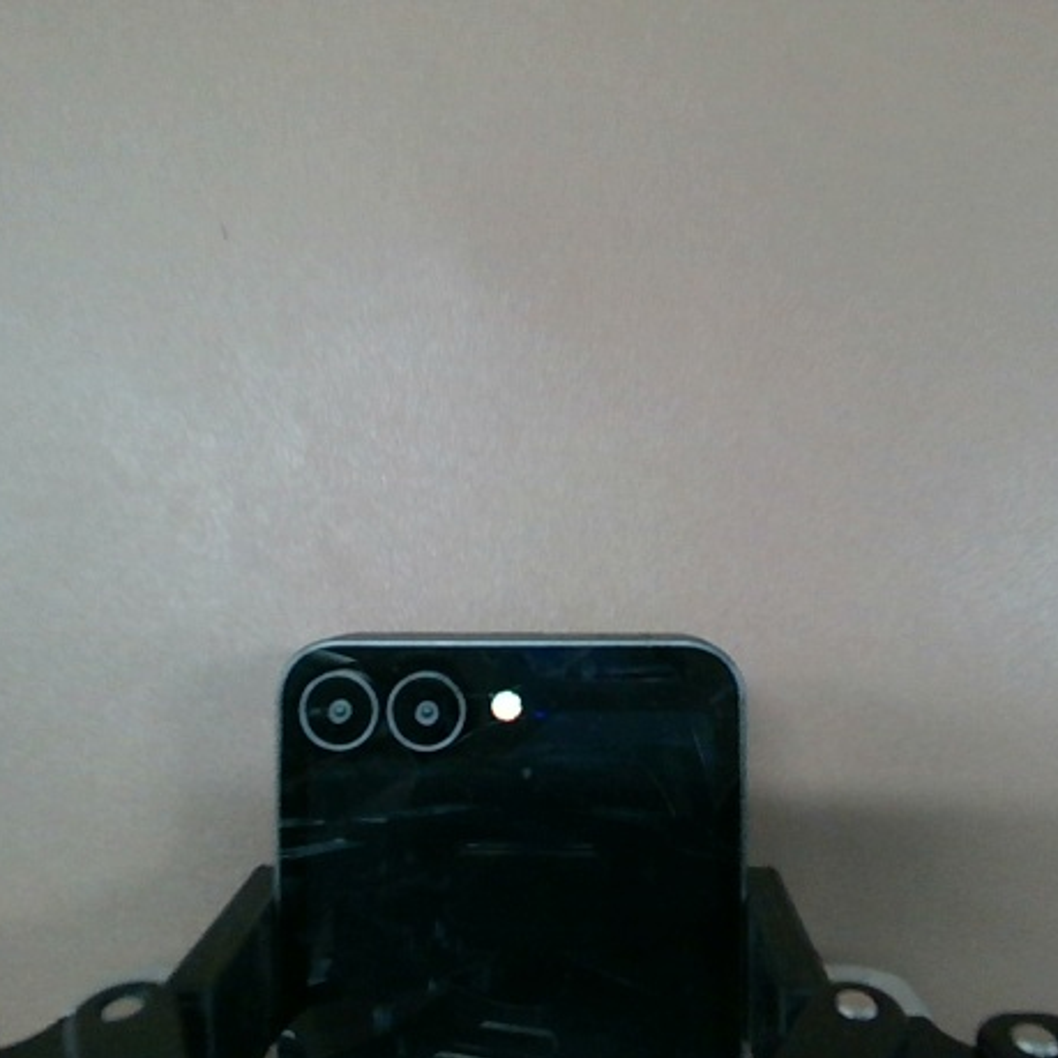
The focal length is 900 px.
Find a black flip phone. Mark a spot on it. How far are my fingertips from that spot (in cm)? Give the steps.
Where the fingertips would meet: at (515, 900), depth ~ 16.4 cm
Black flip phone: at (510, 812), depth ~ 13.9 cm
Ahead = object depth - fingertip depth = 13.9 - 16.4 = -2.5 cm
Right of the fingertips ~ 0.1 cm
Down from the fingertips ~ -2.3 cm
Distance = sqrt(ahead**2 + right**2 + down**2) = sqrt((-2.5)**2 + 0.1**2 + (-2.3)**2) = 3.4 cm
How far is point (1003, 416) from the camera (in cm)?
18.3
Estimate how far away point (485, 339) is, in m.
0.176
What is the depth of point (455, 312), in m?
0.176
